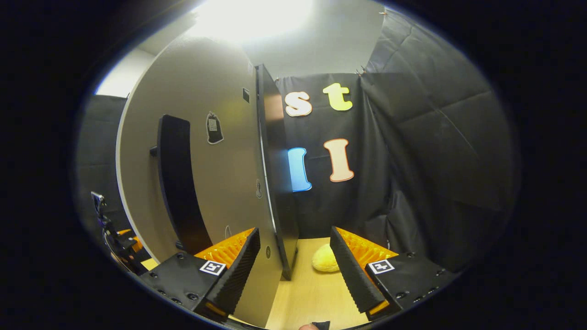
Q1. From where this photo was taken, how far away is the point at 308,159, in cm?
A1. Approx. 90.5 cm.

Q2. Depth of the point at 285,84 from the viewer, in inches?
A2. Approx. 36.7 in.

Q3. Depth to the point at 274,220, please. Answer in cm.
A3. Approx. 37.2 cm.

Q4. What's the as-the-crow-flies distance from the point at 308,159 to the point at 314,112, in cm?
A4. Approx. 36.8 cm.

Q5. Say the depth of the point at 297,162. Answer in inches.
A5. Approx. 34.6 in.

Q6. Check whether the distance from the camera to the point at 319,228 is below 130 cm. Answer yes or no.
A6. Yes.

